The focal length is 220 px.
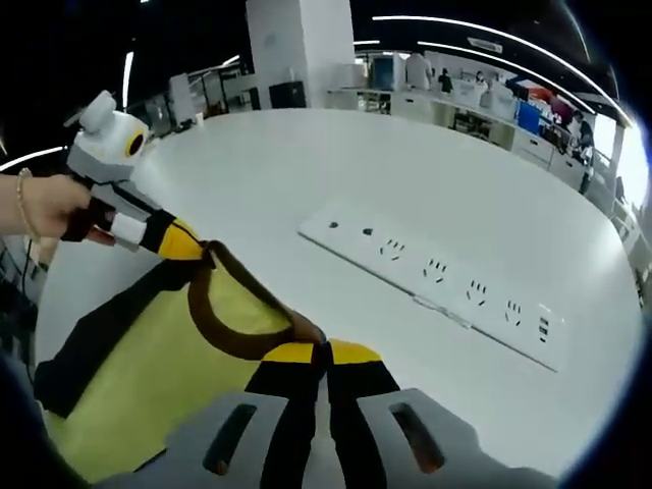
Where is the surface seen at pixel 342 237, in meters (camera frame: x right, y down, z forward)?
(0.019, -0.007, 0.200)

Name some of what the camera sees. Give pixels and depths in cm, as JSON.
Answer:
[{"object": "tabletop", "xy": [306, 163], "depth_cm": 33.3}, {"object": "garment", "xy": [168, 351], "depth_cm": 11.9}, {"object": "power strip", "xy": [438, 280], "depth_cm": 15.4}]

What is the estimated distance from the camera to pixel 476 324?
121 mm

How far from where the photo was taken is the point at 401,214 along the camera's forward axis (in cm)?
21.7

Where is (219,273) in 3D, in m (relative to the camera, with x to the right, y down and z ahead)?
(-0.092, 0.025, 0.178)

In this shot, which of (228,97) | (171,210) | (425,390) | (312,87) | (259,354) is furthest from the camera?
(228,97)

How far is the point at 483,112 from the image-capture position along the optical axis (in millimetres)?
1141

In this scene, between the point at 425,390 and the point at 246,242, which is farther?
the point at 246,242

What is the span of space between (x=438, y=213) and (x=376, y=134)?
0.302 meters

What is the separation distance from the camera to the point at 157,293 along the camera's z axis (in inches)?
6.34

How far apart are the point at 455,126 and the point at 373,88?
9.124 feet

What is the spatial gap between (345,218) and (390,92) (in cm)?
196.6

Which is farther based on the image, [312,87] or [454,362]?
[312,87]

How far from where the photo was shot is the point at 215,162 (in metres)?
0.409

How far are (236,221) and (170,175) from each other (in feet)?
1.171

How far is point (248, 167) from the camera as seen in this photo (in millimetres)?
350

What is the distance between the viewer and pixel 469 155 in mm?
343

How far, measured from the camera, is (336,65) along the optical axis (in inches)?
80.53
